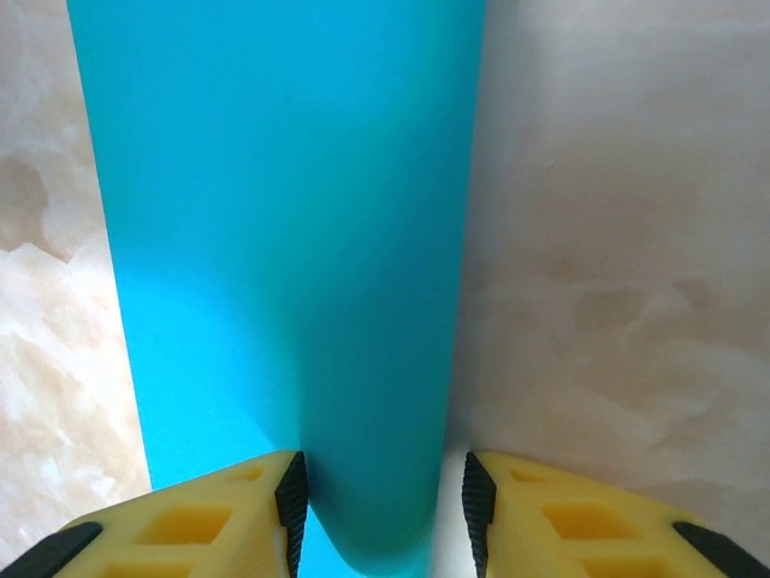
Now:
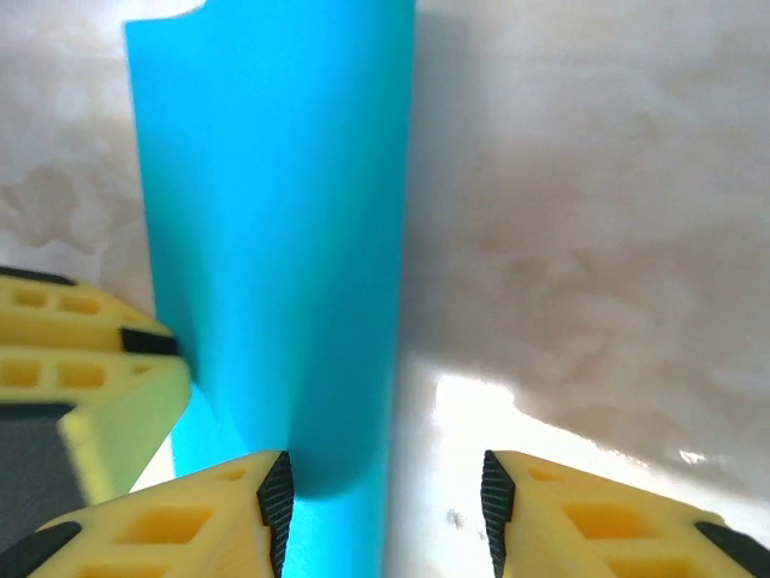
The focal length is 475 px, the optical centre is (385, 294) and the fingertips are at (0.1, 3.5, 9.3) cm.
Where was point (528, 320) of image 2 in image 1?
[612, 370]
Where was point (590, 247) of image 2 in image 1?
[704, 277]
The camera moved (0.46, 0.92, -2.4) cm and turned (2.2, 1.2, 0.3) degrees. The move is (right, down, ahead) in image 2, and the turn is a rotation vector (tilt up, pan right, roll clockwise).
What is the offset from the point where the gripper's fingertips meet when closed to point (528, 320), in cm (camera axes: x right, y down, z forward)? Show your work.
Same point in image 1: (612, 370)
Lens distortion: small
With the camera's turn undone = (612, 370) rotated by (-2.2, -1.2, -0.3) degrees = (602, 387)
Disparity in x = 602 - 528 = 74 px
Pixels from centre = 602 - 385 = 217 px
Depth = (focal length * move right - pixels from centre * move ahead) / disparity = (475 * 0.46 - 217 * (-2.4)) / 74 = (218.5 - (-520.8)) / 74 = 739.3 / 74 = 10.0 cm
Right of the camera = (x - centre x) * depth / focal length = (528 - 385) * 10.0 / 475 = 3.0 cm
Down from the camera = (y - centre y) * depth / focal length = (320 - 294) * 10.0 / 475 = 0.5 cm
From the fingertips = (right, down, depth) - fingertips = (3.0, 0.5, 10.0) - (0.1, 3.5, 9.3) = (2.9, -3.0, 0.7) cm
Between the fingers? no
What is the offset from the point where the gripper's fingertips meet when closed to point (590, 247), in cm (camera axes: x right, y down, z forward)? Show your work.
Same point in image 1: (704, 277)
Lens distortion: small
With the camera's turn undone = (704, 277) rotated by (-2.2, -1.2, -0.3) degrees = (690, 294)
Disparity in x = 690 - 590 = 100 px
Pixels from centre = 690 - 385 = 305 px
Depth = (focal length * move right - pixels from centre * move ahead) / disparity = (475 * 0.46 - 305 * (-2.4)) / 100 = (218.5 - (-732)) / 100 = 950.5 / 100 = 9.5 cm
Right of the camera = (x - centre x) * depth / focal length = (590 - 385) * 9.5 / 475 = 4.1 cm
Down from the camera = (y - centre y) * depth / focal length = (247 - 294) * 9.5 / 475 = -0.9 cm
From the fingertips = (right, down, depth) - fingertips = (4.1, -0.9, 9.5) - (0.1, 3.5, 9.3) = (4.0, -4.4, 0.2) cm
Between the fingers? no
